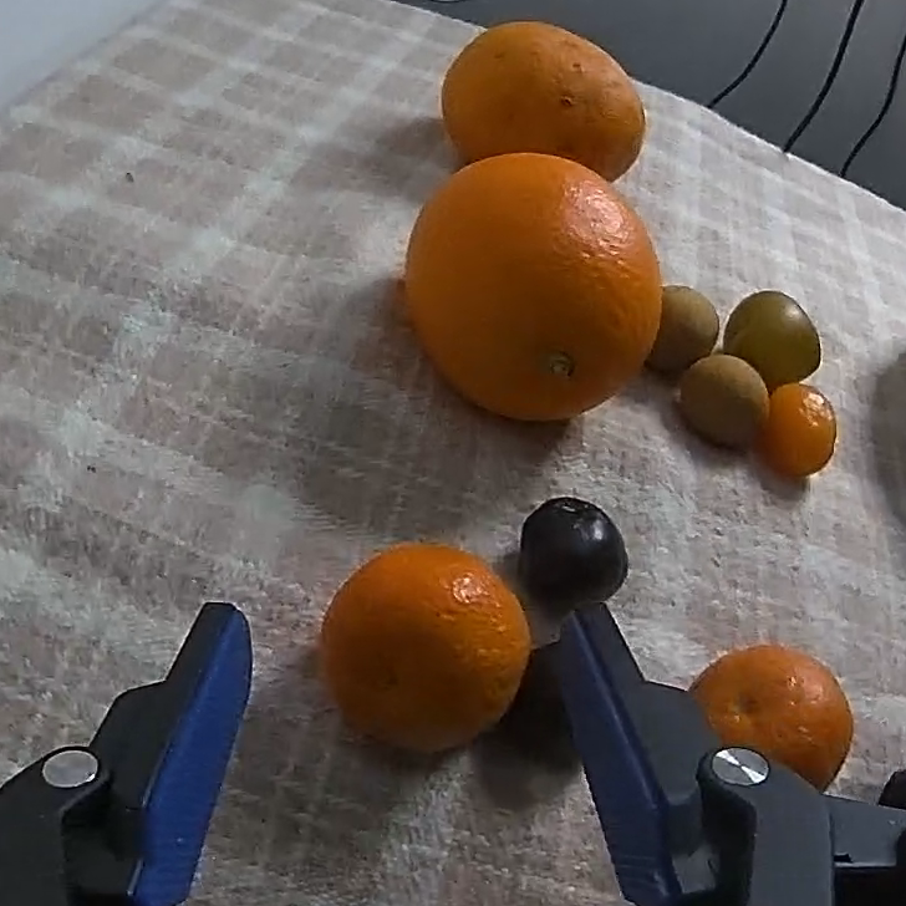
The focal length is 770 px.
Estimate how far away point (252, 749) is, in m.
0.132
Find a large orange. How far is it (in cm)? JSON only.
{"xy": [534, 279], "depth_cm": 16.1}
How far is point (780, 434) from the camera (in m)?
0.204
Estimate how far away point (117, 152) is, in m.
0.237
